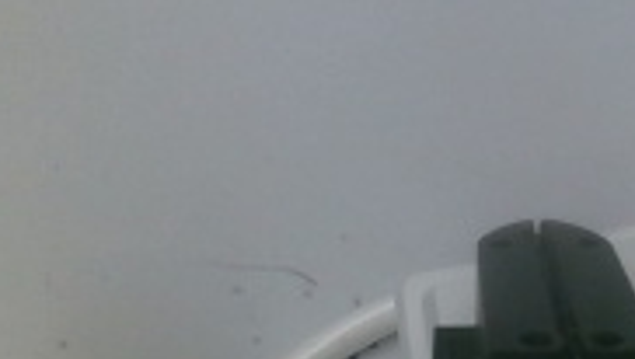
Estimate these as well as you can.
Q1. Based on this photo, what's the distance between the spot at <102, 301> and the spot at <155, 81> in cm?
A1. Best guess: 7.7 cm.

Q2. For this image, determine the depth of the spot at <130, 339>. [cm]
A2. Roughly 15.8 cm.

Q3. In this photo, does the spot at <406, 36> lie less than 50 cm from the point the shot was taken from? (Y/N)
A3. Y

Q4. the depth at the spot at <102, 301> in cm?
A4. It's 16.7 cm away.

